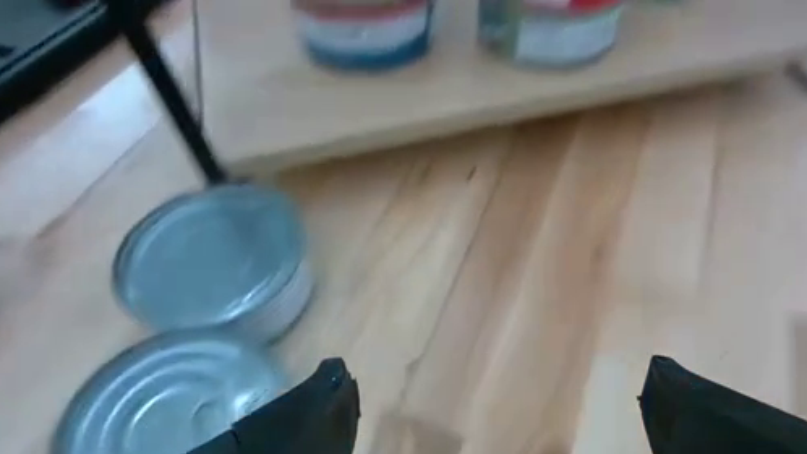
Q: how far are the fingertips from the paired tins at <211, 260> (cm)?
17.9 centimetres.
